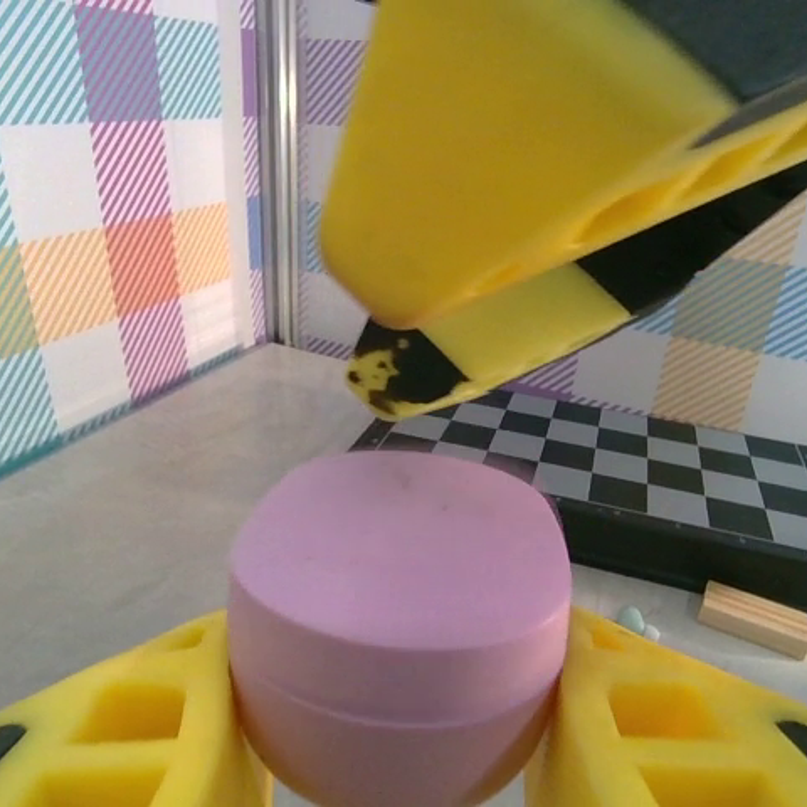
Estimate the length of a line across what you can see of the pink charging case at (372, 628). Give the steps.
True size ≈ 3.4 cm
Opposite edges: (229, 628), (567, 628)
Apparent size = 567 - 229 = 338 px
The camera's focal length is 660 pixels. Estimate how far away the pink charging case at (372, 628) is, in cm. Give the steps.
Depth = focal length * true size / apparent size = 660 * 3.4 / 338 = 6.6 cm
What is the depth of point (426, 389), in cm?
13.9
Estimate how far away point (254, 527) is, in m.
0.075
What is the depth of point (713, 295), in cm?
65.1
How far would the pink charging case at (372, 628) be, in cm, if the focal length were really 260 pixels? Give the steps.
Depth = focal length * true size / apparent size = 260 * 3.4 / 338 = 2.6 cm
